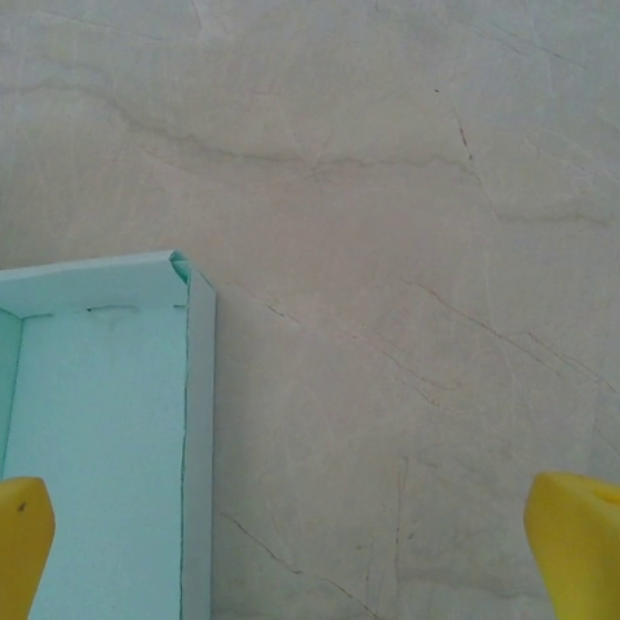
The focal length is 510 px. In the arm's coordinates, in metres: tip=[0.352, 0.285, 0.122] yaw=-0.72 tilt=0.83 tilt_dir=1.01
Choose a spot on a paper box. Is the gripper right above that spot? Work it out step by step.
Paper box: at (66, 373)
Where the gripper would land: (338, 501)
Gap right in the image ≈ -0.123 m
Gap up in the image ≈ 0.057 m
Image right, in the arm's axes = (cos(yaw), sin(yaw)) = (cos(-0.72), sin(-0.72)) = (0.752, -0.659)
Image up, in the arm's axes = (-sin(yaw), cos(yaw)) = (0.659, 0.752)
Move = gap right × image right + gap up × image up = -0.123 × (0.752, -0.659) + 0.057 × (0.659, 0.752) = (-0.055, 0.124) m
Target = tip + move = (0.352, 0.285) + (-0.055, 0.124) = (0.297, 0.409) m
Length of the move = √((-0.055)² + 0.124²) = 0.136 m
Lined up (within 0.02 m)? 0.136 ≥ 0.02, so no
